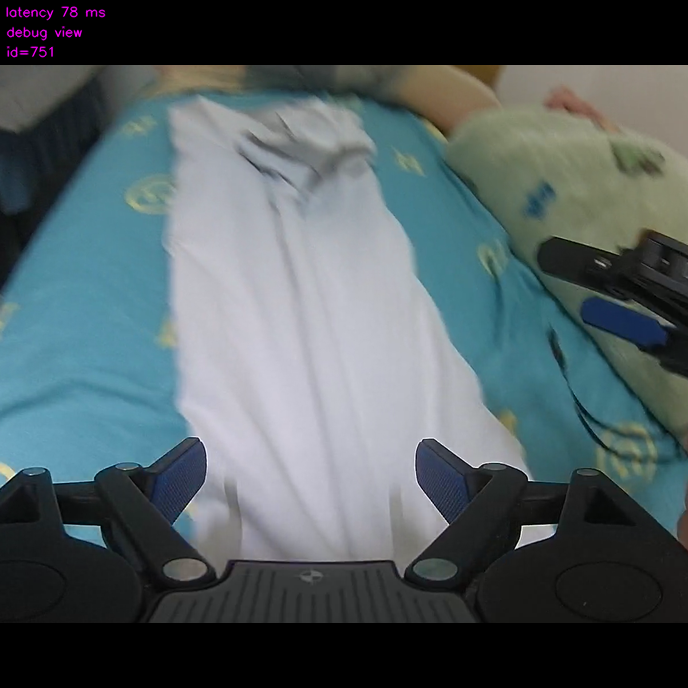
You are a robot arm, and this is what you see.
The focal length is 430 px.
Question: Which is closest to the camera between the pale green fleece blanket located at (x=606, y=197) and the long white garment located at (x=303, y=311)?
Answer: The long white garment

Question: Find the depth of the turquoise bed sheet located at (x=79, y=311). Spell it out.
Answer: Thirty-two centimetres

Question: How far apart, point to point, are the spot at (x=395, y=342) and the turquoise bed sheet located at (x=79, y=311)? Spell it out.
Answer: Twenty-seven centimetres

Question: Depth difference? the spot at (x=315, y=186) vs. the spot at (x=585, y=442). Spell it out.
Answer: Nine centimetres

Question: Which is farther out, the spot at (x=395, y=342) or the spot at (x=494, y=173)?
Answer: The spot at (x=494, y=173)

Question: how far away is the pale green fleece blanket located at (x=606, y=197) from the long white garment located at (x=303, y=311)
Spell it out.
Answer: Forty centimetres

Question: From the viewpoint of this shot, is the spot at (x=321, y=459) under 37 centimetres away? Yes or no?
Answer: Yes

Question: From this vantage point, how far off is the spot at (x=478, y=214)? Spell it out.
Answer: Fifty-five centimetres

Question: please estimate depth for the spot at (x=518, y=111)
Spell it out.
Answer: Fifty-two centimetres

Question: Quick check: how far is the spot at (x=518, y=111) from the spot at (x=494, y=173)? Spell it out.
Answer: Twelve centimetres

